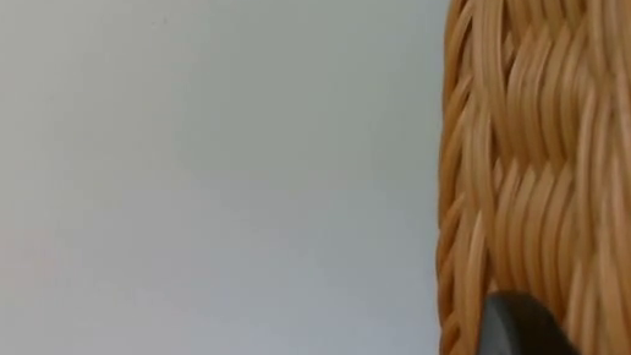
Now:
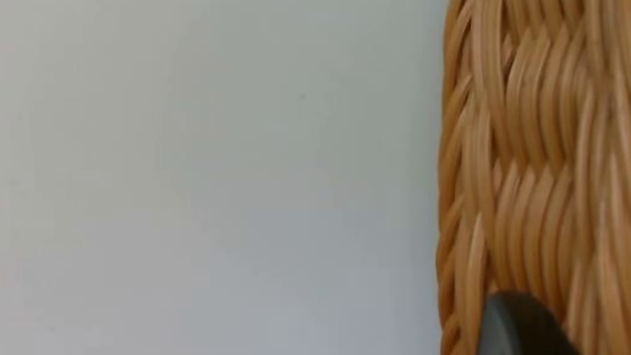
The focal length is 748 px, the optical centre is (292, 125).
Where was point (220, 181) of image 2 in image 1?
[49, 125]
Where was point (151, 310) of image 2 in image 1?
out of view
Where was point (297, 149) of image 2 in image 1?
[142, 92]
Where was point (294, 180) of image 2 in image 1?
[138, 125]
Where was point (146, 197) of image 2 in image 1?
out of view
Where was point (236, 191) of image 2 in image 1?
[68, 136]
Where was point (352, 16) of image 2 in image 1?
out of view
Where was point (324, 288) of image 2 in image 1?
[175, 242]
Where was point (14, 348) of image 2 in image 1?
out of view
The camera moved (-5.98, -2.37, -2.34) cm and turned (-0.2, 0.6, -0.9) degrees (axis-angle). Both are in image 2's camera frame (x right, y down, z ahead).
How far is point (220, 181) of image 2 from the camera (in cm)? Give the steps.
Match in image 1: (49, 125)
Lens distortion: small
With the camera's turn undone = (49, 125) rotated by (0.2, -0.6, 0.9) degrees = (40, 118)
Parallax in x = 40 - 220 = -180 px
Pixels from centre = 40 - 292 = -252 px
Depth = (focal length * move right - pixels from centre * move ahead) / parallax = (748 * (-5.98) - (-252) * (-2.34)) / (-180) = (-4473.04 - 589.68) / (-180) = -5062.72 / (-180) = 28.1 cm
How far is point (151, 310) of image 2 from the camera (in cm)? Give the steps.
Match in image 1: out of view, so can't triangulate
Estimated depth ≈ 27.1 cm
